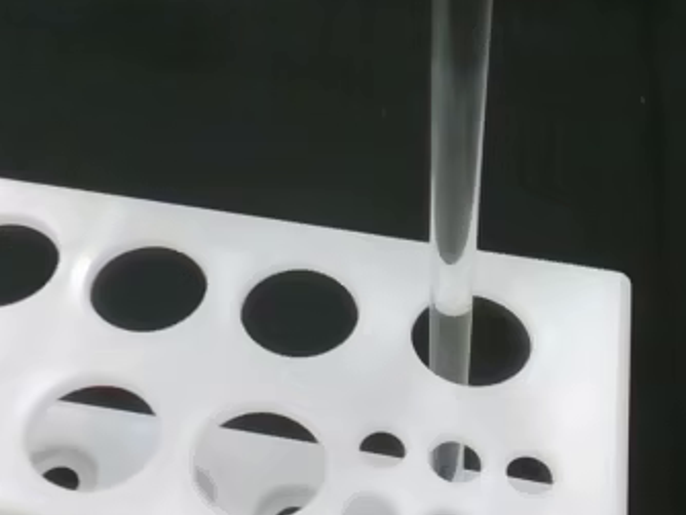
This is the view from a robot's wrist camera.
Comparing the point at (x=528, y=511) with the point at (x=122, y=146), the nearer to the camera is the point at (x=528, y=511).
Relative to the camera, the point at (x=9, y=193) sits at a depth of 24 cm.
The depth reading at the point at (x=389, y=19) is 42 cm.
